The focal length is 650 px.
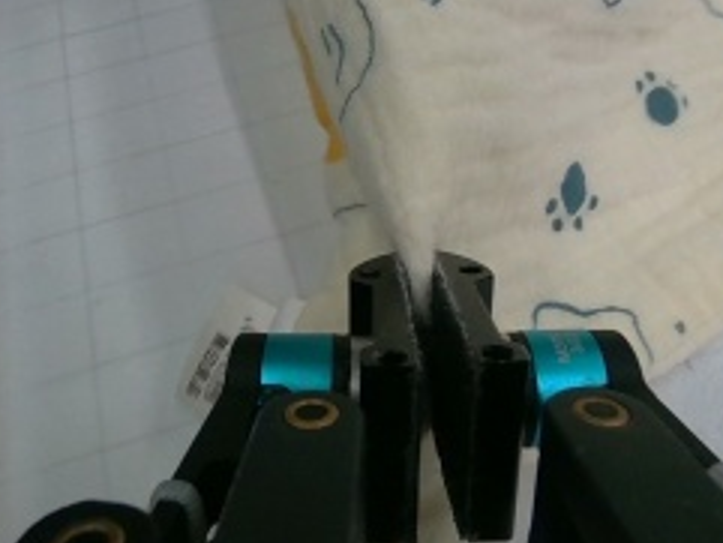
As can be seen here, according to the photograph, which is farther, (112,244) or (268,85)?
(268,85)

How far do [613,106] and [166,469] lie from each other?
13.5 cm

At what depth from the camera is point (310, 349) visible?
0.279ft

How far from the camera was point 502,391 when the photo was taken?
0.263ft

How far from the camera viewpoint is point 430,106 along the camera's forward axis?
142 mm

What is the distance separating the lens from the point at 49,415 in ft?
0.441

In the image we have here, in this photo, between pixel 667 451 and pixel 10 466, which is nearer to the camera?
pixel 667 451

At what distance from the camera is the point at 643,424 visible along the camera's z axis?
6.8 cm

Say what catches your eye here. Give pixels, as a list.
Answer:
- small white label (217,355)

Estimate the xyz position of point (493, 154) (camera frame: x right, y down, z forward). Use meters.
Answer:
(0.029, -0.026, 0.147)

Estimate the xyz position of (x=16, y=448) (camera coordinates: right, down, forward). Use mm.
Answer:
(-71, 36, 131)

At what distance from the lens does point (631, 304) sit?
0.131 m

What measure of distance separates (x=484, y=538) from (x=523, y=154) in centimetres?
9.2

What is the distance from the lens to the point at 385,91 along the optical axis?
0.453 ft

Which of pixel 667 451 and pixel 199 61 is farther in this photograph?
pixel 199 61

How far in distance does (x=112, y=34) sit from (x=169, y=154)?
0.192 feet

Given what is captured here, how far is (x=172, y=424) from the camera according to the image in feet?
0.431

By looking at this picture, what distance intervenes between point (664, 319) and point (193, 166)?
0.118 meters
